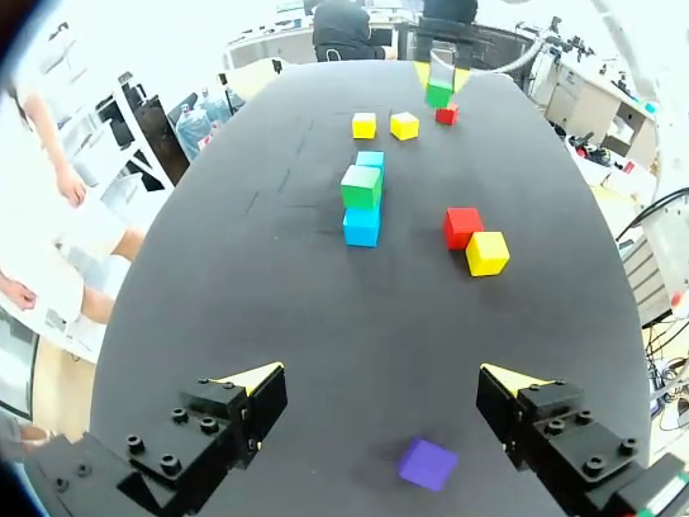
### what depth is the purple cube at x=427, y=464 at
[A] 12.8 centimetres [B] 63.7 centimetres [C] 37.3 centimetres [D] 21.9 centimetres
[A]

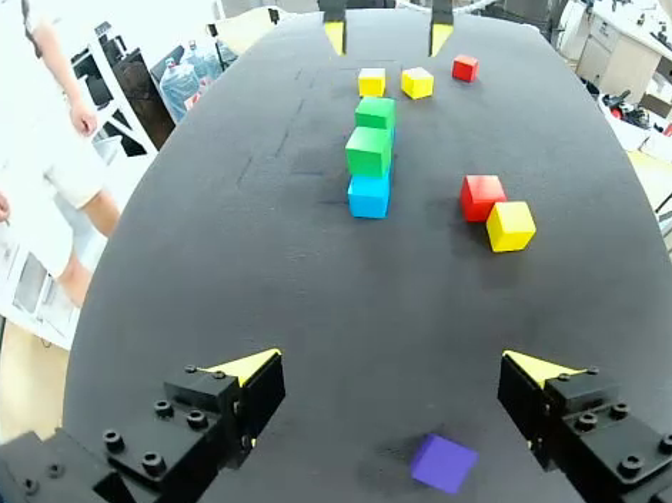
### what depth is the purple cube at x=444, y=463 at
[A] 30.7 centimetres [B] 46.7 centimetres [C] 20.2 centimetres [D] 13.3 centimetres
[D]

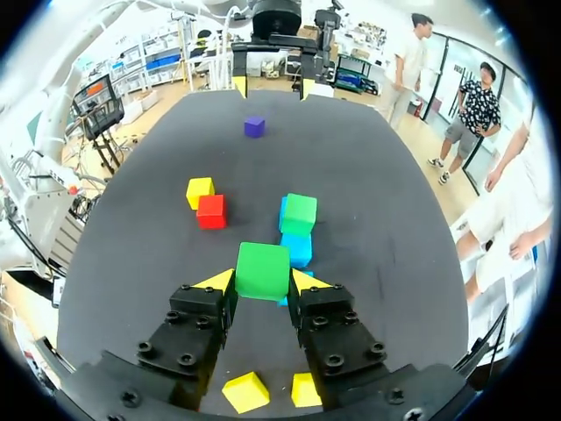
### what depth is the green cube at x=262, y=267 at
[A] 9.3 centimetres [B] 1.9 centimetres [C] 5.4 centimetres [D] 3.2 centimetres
[A]

